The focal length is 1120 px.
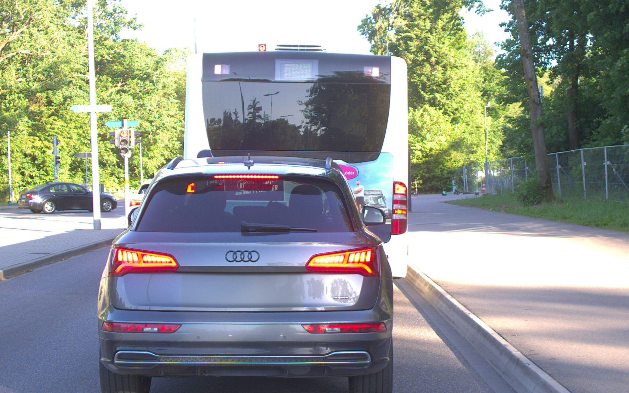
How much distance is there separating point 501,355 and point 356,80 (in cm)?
430

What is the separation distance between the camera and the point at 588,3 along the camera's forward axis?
1638 inches

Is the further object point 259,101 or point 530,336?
point 259,101

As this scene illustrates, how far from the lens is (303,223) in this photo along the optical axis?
667 centimetres

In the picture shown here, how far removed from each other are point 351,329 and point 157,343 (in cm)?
114

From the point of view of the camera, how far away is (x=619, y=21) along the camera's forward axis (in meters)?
40.2

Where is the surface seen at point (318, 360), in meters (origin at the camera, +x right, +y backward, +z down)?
(0.03, -6.51, 0.97)

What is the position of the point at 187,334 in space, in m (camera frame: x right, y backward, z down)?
(-0.72, -6.45, 0.81)

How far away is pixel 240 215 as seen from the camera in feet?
21.9

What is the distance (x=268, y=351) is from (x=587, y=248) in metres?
13.9

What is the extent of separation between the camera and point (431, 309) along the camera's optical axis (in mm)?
12685

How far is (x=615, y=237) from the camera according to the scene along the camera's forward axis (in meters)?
21.7

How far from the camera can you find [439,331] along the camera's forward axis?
1110cm

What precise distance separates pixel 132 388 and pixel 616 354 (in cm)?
366

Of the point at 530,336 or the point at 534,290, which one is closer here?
the point at 530,336

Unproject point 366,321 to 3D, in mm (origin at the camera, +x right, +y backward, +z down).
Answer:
(318, -6600, 751)

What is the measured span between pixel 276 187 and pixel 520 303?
5.53 meters

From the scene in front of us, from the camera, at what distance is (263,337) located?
6483 mm

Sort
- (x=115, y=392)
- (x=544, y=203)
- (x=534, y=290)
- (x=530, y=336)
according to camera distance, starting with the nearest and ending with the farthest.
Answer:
(x=115, y=392) → (x=530, y=336) → (x=534, y=290) → (x=544, y=203)

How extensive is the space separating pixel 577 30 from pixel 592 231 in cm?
2485

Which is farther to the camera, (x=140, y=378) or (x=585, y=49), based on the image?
(x=585, y=49)

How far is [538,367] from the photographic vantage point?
7.98 m

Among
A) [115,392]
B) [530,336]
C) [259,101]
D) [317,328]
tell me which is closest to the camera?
[317,328]
